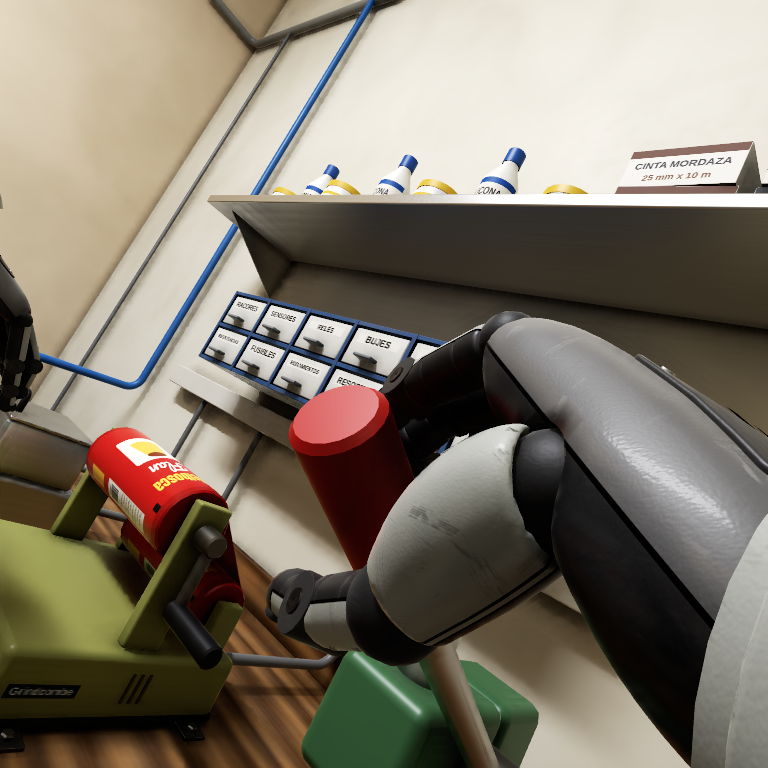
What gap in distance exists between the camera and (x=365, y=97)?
159.3cm

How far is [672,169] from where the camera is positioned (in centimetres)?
66.7

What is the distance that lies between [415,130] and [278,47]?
1.242m

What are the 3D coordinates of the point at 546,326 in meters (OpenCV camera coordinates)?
(0.031, -0.011, 0.102)

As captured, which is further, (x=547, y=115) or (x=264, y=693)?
(x=547, y=115)

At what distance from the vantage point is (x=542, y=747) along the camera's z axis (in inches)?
25.11

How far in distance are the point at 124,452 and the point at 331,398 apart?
1.877ft

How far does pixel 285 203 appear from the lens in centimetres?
108.7

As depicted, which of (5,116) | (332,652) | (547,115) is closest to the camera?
(332,652)

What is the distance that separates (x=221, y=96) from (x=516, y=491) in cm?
266.3

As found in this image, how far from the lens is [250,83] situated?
221.9 cm

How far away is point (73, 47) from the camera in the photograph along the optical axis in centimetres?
191.3

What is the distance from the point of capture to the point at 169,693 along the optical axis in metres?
0.539

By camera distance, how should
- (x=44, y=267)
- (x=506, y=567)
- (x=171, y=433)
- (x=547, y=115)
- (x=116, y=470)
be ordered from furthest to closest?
(x=44, y=267) > (x=171, y=433) > (x=547, y=115) > (x=116, y=470) > (x=506, y=567)

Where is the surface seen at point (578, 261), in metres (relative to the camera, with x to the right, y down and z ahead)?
(0.276, -0.174, 0.761)

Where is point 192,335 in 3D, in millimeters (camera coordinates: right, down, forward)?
(-562, -142, 1571)

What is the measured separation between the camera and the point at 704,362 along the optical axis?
721 millimetres

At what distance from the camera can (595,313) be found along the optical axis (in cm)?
84.6

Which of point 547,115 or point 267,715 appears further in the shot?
point 547,115

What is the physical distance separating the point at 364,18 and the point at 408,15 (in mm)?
194

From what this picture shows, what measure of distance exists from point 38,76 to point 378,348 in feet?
6.161

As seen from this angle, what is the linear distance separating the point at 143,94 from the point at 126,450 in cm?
201.7

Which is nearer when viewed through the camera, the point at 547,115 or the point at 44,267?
the point at 547,115
